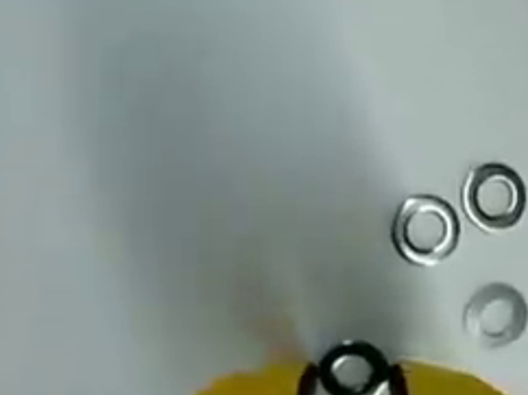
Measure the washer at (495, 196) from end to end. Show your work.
True size ~ 1.9 cm
Edge pixels: (495, 162), (495, 230)
Size in the image = 230 - 162 = 68 px
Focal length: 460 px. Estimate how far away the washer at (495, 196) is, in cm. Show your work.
Distance from the camera = focal length * true size / size in the image = 460 * 1.9 / 68 = 12.9 cm
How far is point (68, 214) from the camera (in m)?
0.12
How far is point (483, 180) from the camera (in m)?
0.12
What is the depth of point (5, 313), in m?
0.12
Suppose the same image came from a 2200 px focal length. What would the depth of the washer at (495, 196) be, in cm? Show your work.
Distance from the camera = focal length * true size / size in the image = 2200 * 1.9 / 68 = 61.5 cm
